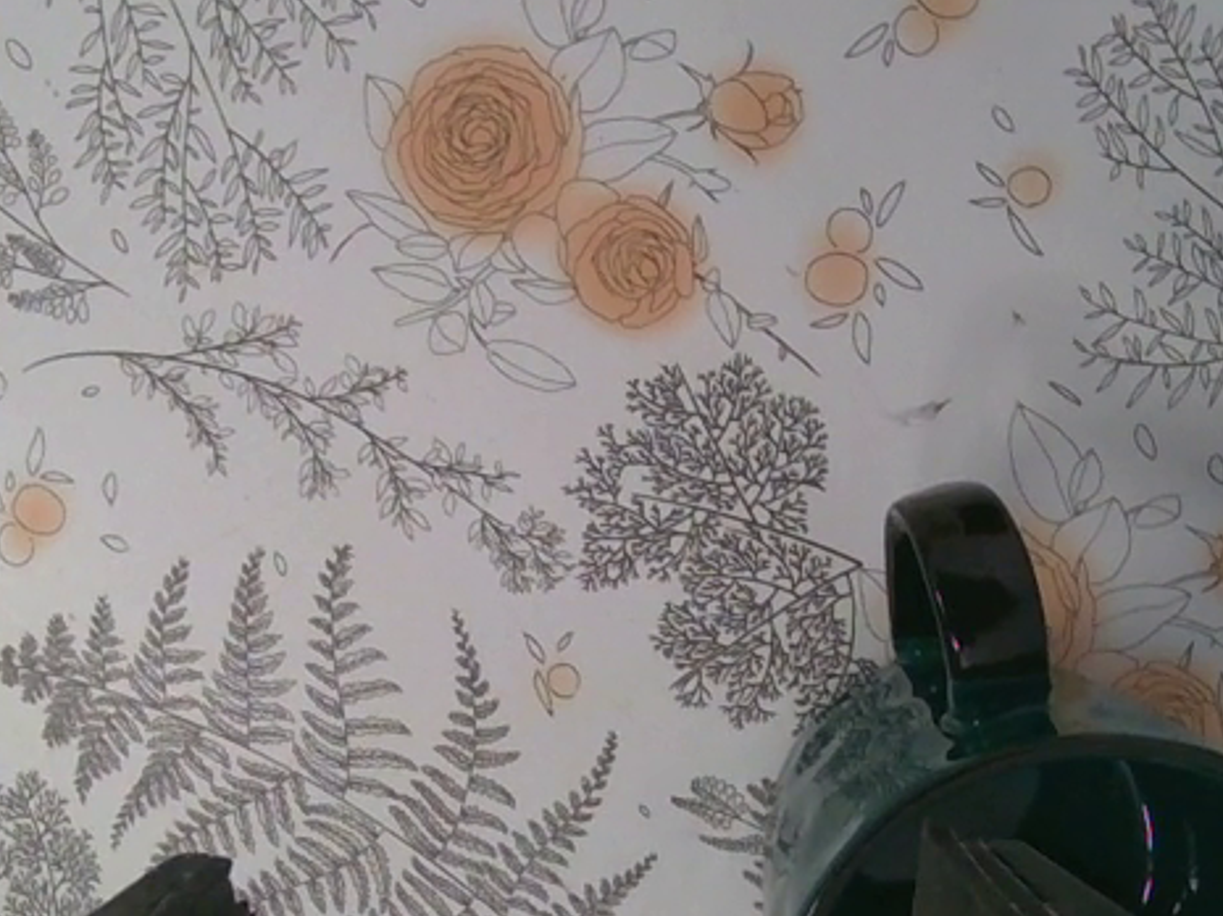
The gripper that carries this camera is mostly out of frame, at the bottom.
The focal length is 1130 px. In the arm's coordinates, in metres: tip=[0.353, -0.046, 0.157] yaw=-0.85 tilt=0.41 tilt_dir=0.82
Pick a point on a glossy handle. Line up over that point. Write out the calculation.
Glossy handle: pixel (966, 617)
Where the gripper would land: (642, 643)
Offset right in the picture: about 0.049 m
Offset up in the picture: about 0.015 m
Picture right, in the arm's axes = (cos(yaw), sin(yaw)) = (cos(-0.85), sin(-0.85)) = (0.660, -0.751)
Picture up, in the arm's axes = (-sin(yaw), cos(yaw)) = (0.751, 0.660)
Move = offset right * picture right + offset up * picture up = 0.049 * (0.660, -0.751) + 0.015 * (0.751, 0.660) = (0.044, -0.027) m
Target = tip + move = (0.353, -0.046) + (0.044, -0.027) = (0.397, -0.073) m
Distance to move = sqrt(0.044^2 + (-0.027)^2) = 0.052 m
Lined up to begin with (within 0.02 m)? 0.052 >= 0.02, so no
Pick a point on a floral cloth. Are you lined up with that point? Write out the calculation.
Floral cloth: pixel (245, 314)
Where the gripper would land: (642, 643)
Offset right in the picture: about -0.087 m
Offset up in the picture: about 0.072 m
Picture right, in the arm's axes = (cos(yaw), sin(yaw)) = (cos(-0.85), sin(-0.85)) = (0.660, -0.751)
Picture up, in the arm's axes = (-sin(yaw), cos(yaw)) = (0.751, 0.660)
Move = offset right * picture right + offset up * picture up = -0.087 * (0.660, -0.751) + 0.072 * (0.751, 0.660) = (-0.003, 0.113) m
Target = tip + move = (0.353, -0.046) + (-0.003, 0.113) = (0.350, 0.067) m
Distance to move = sqrt((-0.003)^2 + 0.113^2) = 0.113 m
Lined up (within 0.02 m)? 0.113 >= 0.02, so no
